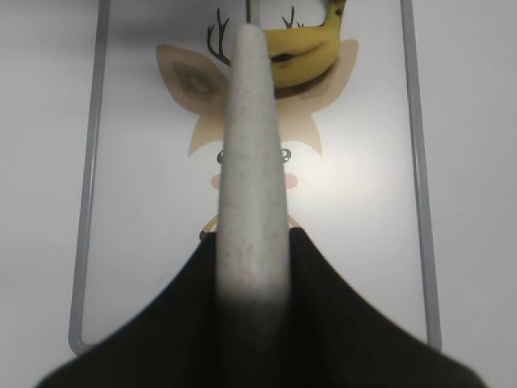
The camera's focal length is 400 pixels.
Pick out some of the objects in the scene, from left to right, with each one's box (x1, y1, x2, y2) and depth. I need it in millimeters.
1. white deer placemat: [70, 0, 426, 346], 257 mm
2. yellow banana: [265, 0, 347, 89], 241 mm

